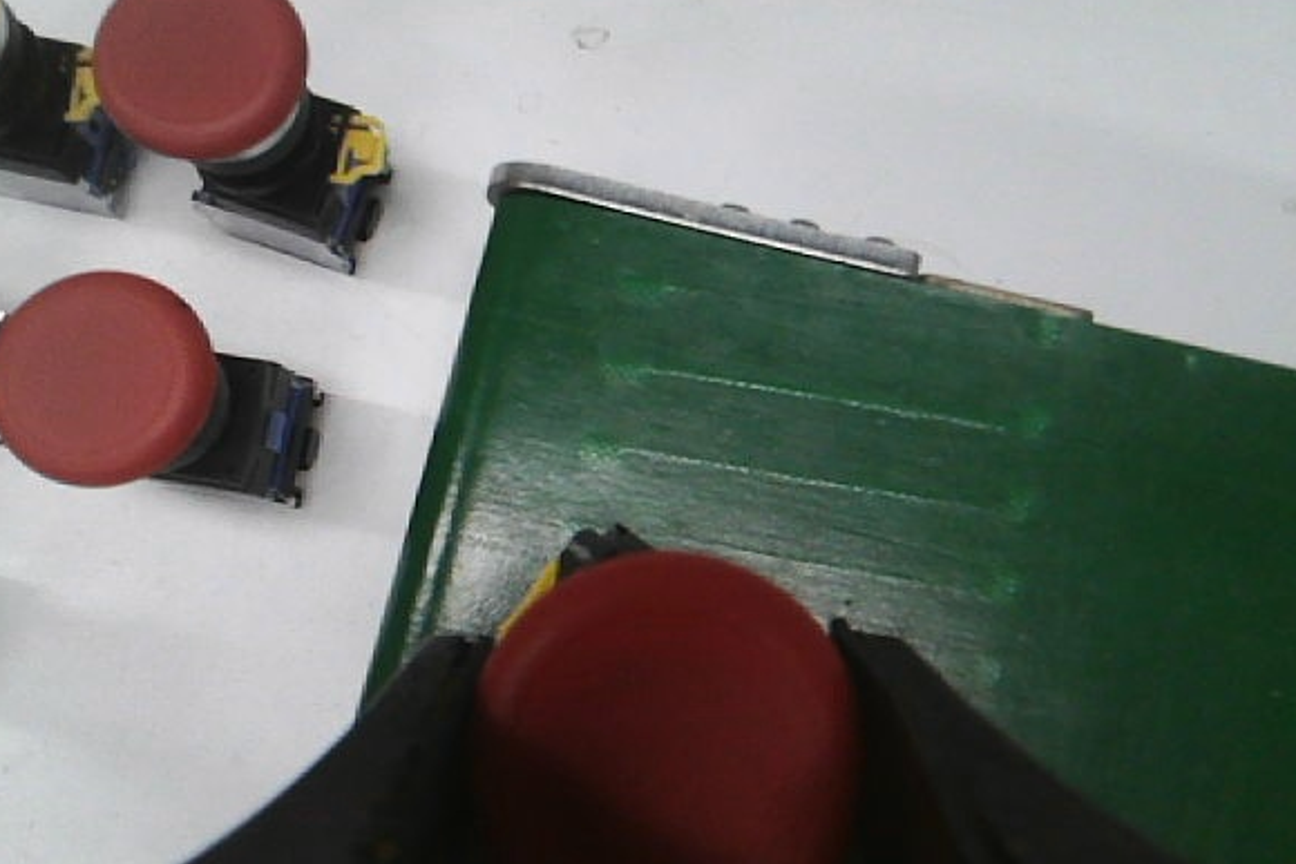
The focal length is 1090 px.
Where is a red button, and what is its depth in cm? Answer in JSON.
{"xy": [103, 373], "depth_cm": 18.7}
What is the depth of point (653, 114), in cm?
27.6
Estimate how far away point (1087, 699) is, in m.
0.190
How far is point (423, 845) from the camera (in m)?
0.090
